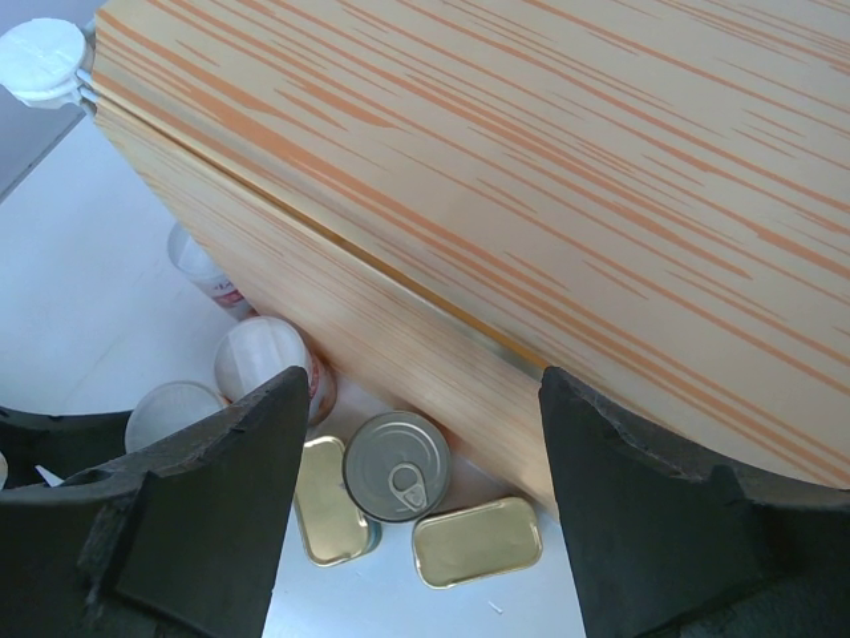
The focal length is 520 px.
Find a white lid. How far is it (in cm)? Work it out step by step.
Position in the image: (263, 346)
Edges: (215, 369), (300, 339)
Size in pixels = √((300 − 215)² + (369 − 339)²) = 90 px
Physical size ≈ 6.4 cm
Distance = focal length × physical size / size in pixels = 520 × 6.4 / 90 = 37.0 cm
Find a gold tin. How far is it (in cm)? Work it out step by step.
Position in the image: (492, 538)
Edges: (416, 558), (537, 527)
Size in pixels = √((537 − 416)² + (558 − 527)²) = 125 px
Physical size ≈ 9.3 cm
Distance = focal length × physical size / size in pixels = 520 × 9.3 / 125 = 38.7 cm
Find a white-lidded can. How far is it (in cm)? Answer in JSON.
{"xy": [187, 255], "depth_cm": 39.5}
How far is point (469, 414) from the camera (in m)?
0.28
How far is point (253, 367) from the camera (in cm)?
36.4
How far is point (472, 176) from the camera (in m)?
0.18
